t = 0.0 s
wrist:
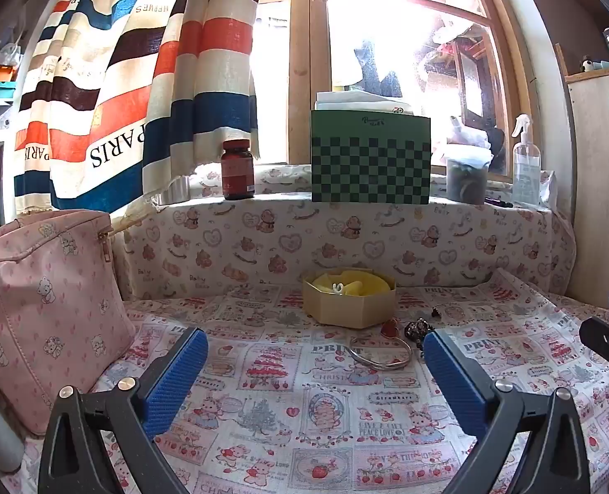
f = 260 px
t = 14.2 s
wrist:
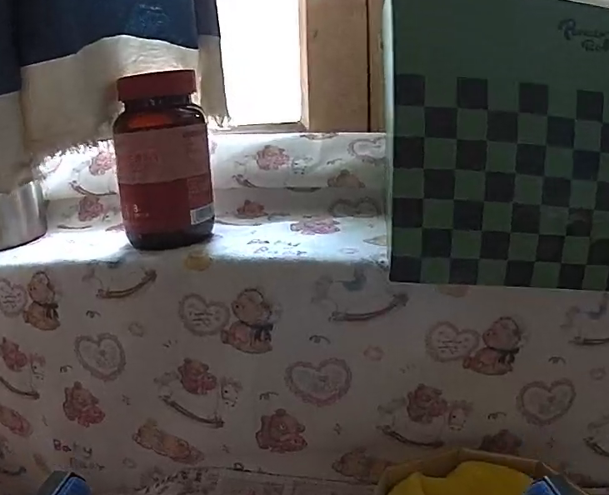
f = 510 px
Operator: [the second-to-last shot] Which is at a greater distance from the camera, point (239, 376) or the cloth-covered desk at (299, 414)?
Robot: Point (239, 376).
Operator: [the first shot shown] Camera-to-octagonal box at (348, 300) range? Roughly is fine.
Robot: 28 centimetres.
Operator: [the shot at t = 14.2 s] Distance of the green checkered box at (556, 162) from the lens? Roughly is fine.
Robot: 20 centimetres.
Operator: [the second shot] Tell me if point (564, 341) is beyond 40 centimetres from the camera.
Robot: No.
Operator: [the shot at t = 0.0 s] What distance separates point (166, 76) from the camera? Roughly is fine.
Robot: 28 centimetres.
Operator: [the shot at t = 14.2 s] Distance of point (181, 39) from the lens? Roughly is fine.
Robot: 28 centimetres.
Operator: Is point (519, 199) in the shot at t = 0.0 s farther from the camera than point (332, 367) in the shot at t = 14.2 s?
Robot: Yes.
